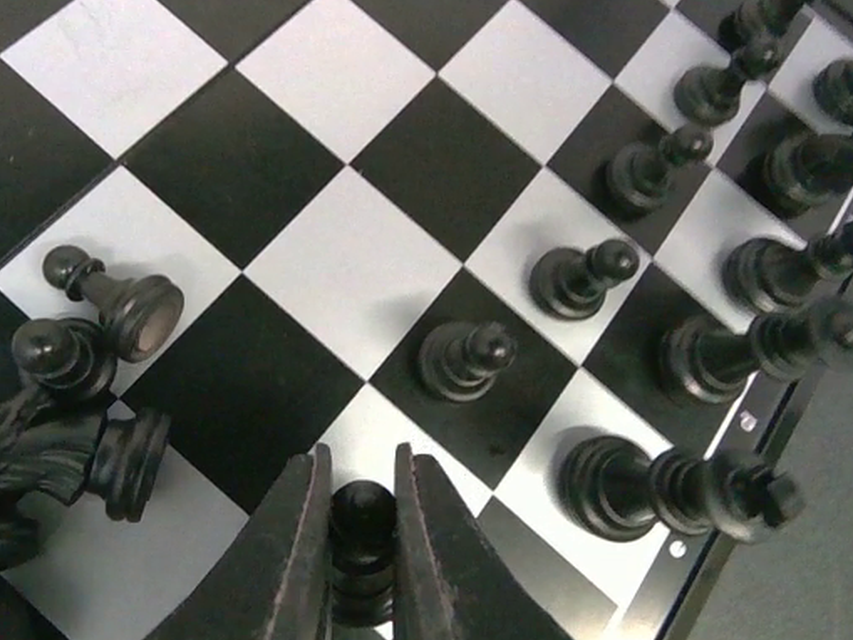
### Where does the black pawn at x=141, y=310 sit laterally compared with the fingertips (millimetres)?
36 mm left

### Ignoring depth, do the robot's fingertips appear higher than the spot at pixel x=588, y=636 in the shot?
yes

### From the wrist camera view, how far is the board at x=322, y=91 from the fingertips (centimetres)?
8 cm

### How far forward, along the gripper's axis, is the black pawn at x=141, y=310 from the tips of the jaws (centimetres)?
2 cm

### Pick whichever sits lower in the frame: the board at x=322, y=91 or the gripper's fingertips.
the gripper's fingertips

